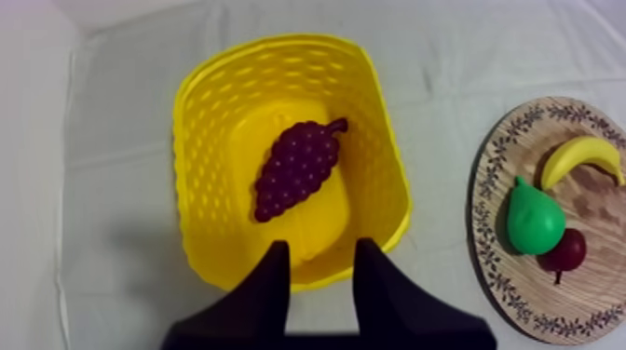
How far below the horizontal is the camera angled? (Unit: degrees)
75°.
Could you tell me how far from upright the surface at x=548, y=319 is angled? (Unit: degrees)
81°.
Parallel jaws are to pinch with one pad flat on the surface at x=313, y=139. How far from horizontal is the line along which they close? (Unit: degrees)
83°.
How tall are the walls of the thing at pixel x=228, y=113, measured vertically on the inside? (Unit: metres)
0.111 m.
